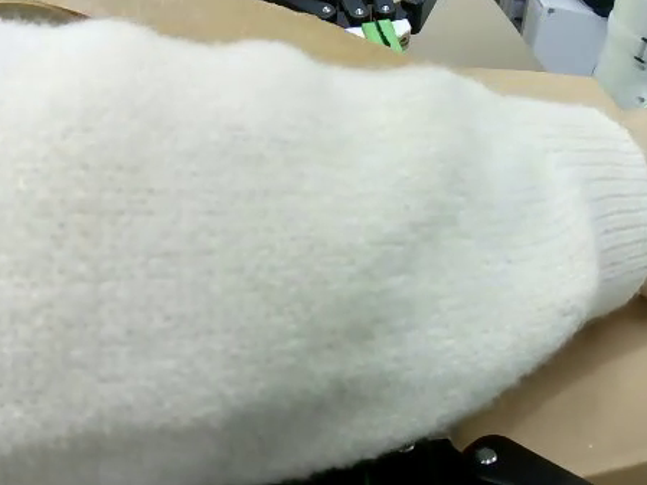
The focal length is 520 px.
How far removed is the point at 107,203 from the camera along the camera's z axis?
0.214ft

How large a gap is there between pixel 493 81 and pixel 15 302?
29.4 centimetres

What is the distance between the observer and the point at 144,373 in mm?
66

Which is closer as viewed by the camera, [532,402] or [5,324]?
[5,324]

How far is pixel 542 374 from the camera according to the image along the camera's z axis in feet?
0.557

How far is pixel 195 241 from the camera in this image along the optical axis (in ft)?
0.228

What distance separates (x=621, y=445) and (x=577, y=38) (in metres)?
1.884

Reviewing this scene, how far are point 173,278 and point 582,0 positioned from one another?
6.980 ft

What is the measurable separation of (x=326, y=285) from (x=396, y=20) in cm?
24.5

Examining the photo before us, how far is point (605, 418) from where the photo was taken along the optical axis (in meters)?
0.157

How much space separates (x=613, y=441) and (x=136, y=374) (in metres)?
0.159

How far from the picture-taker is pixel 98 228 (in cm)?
6.4

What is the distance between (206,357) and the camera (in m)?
0.069

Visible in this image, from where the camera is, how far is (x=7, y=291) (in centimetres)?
5.9

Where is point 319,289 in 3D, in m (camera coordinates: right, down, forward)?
(-0.001, 0.007, 0.075)

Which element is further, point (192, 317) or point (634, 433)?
point (634, 433)

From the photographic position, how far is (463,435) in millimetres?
157

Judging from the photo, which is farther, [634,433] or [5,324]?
[634,433]

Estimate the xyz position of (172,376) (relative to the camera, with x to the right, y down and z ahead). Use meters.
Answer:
(-0.020, 0.018, 0.067)

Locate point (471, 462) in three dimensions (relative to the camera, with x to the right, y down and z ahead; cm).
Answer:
(2.8, 4.1, 9.0)
